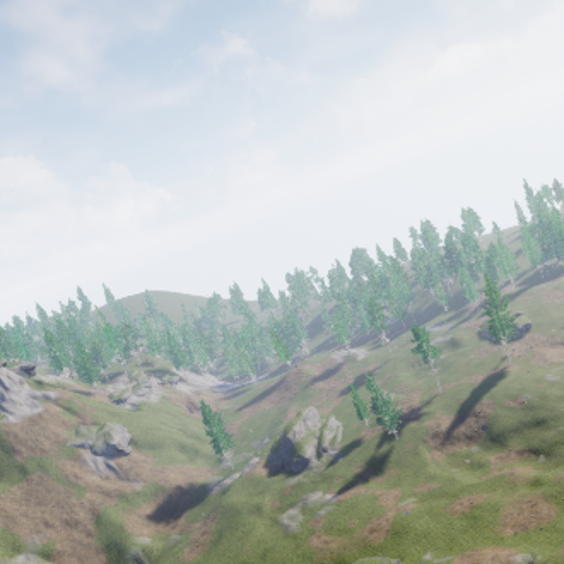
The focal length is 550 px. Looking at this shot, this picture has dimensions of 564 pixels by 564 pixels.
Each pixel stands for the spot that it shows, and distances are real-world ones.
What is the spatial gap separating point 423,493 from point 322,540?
43.5 ft

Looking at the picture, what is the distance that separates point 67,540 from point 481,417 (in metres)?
59.9

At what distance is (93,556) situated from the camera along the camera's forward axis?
252 feet

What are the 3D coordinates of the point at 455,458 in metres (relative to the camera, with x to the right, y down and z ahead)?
(23.74, 23.98, 71.09)

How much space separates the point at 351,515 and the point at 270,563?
34.2 ft

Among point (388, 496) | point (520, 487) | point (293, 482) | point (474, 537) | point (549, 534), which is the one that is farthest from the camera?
point (293, 482)

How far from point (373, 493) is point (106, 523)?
1539 inches

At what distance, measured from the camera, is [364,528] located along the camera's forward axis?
59.7 m

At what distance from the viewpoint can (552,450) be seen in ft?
203

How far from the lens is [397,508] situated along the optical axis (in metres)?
61.5

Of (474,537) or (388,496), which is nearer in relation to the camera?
(474,537)

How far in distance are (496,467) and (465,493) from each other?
8.34 metres

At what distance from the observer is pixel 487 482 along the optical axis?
194ft

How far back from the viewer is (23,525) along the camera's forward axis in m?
80.3

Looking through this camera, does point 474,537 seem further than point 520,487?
No

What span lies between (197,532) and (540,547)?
47470mm

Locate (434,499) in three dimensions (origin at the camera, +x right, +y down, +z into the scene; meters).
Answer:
(17.98, 25.25, 61.11)

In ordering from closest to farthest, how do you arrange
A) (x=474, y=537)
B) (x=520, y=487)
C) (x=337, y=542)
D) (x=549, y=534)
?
(x=549, y=534) < (x=474, y=537) < (x=520, y=487) < (x=337, y=542)

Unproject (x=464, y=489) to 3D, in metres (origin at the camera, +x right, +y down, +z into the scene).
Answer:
(21.17, 23.93, 60.36)

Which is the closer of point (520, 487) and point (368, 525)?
point (520, 487)

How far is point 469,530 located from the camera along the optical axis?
2014 inches

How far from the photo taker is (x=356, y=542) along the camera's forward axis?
58.1 m

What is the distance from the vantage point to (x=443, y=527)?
176 ft
